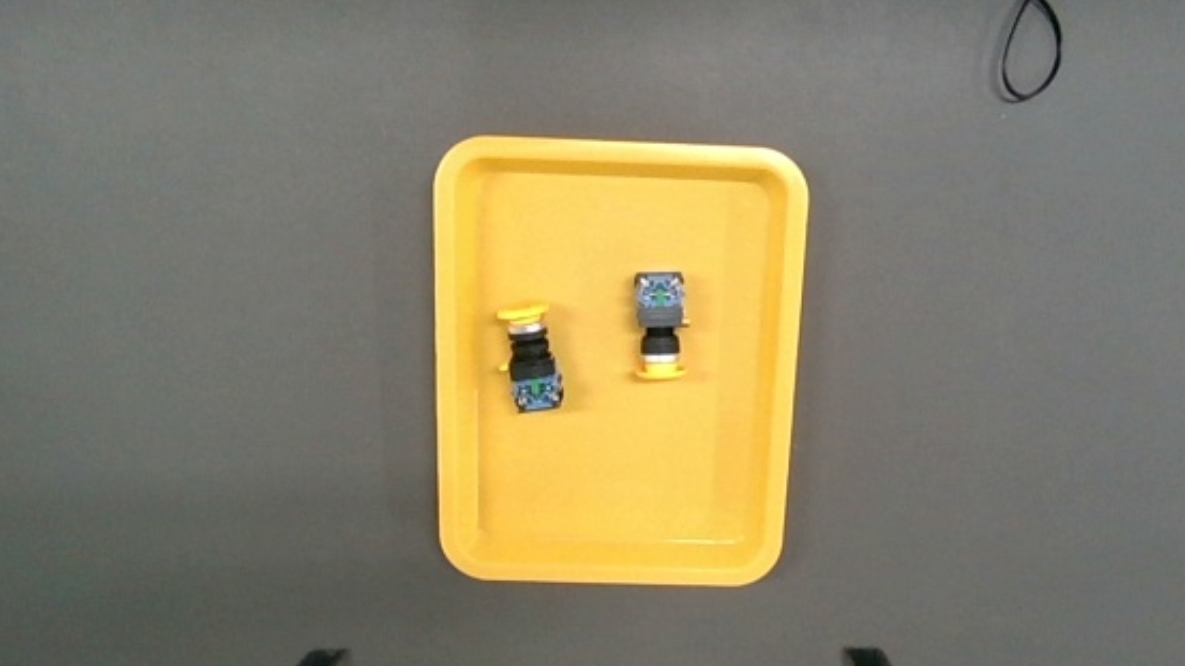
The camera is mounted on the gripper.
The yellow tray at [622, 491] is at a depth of 66.4 cm.
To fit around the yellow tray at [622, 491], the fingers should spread 26.7 cm.
